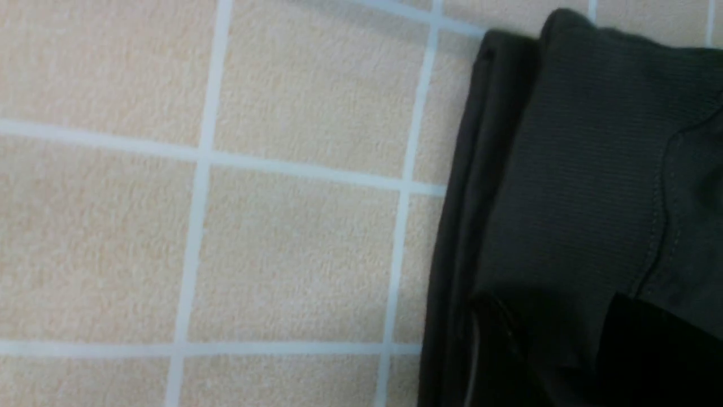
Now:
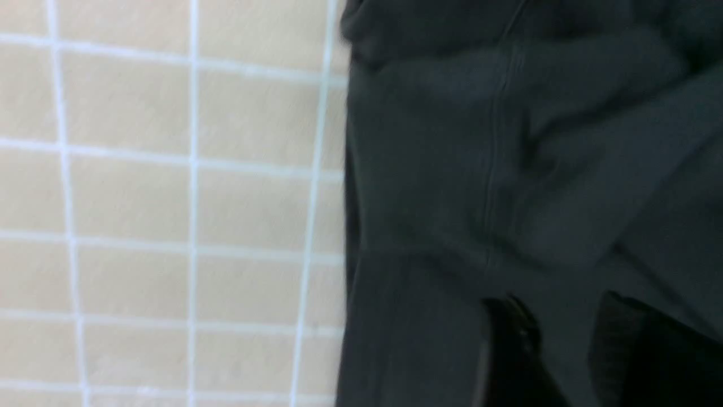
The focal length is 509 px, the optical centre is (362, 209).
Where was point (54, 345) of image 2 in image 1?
out of view
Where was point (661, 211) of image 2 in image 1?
out of view
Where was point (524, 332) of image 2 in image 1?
on the gripper
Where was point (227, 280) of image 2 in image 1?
out of view
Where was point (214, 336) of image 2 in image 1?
out of view
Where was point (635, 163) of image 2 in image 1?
out of view
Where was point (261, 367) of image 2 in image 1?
out of view
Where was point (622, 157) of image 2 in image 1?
out of view
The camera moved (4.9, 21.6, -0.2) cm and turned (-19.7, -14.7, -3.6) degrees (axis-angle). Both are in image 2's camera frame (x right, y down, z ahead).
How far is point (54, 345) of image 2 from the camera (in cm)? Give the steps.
Match in image 1: out of view, so can't triangulate
Depth ≈ 22.1 cm
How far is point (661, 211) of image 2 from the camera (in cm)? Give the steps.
Match in image 1: out of view, so can't triangulate
Depth ≈ 22.7 cm
